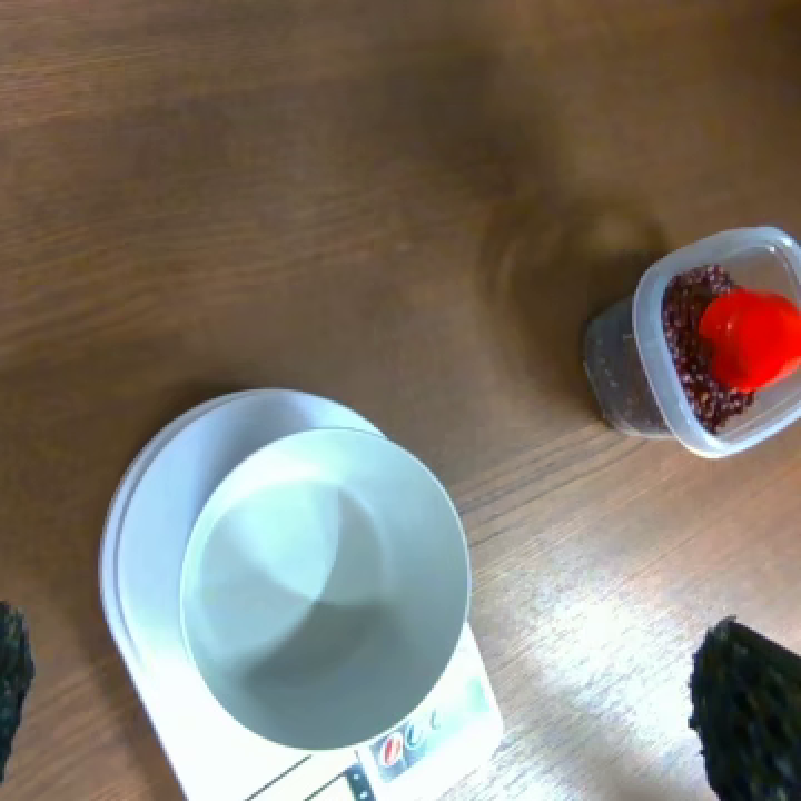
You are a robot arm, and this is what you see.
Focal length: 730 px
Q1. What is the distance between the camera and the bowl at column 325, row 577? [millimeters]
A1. Maybe 319 millimeters.

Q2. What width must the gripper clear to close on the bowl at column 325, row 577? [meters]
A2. It measures about 0.117 meters.

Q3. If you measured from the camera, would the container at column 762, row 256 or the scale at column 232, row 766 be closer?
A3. Looks like the scale.

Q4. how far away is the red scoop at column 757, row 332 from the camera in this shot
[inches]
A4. I'd say 16.4 inches.

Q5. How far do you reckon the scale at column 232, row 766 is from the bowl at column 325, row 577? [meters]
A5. Approximately 0.088 meters.

